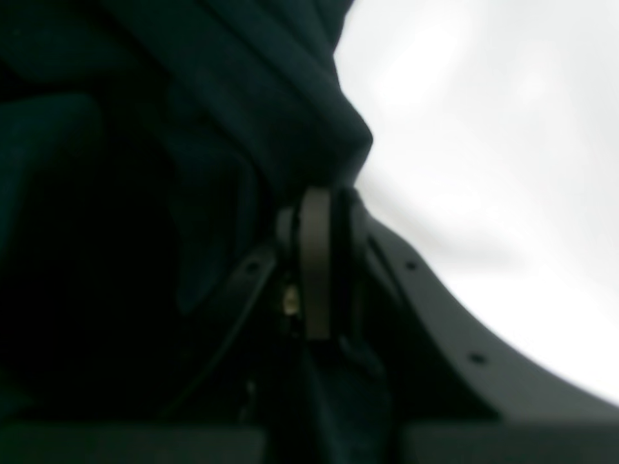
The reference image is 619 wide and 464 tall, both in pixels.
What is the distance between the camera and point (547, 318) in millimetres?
144

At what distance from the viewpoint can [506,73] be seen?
5.22 inches

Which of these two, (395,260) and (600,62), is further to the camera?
(600,62)

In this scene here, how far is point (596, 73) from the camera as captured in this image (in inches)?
5.05

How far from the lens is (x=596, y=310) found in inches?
5.60

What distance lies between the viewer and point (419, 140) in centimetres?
14.0

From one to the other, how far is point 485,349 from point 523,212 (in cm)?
10.7

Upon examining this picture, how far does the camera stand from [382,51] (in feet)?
0.446

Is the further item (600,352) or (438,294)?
(600,352)

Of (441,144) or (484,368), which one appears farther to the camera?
(441,144)

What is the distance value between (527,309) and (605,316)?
0.034 m

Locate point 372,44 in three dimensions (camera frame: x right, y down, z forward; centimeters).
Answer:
(2.5, -7.3, 13.6)

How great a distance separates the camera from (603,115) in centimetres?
13.0

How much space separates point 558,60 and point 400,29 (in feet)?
0.203

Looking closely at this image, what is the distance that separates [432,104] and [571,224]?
76 millimetres

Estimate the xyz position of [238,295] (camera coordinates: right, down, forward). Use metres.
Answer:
(-0.015, 0.013, 0.076)

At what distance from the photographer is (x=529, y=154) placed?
13.6cm
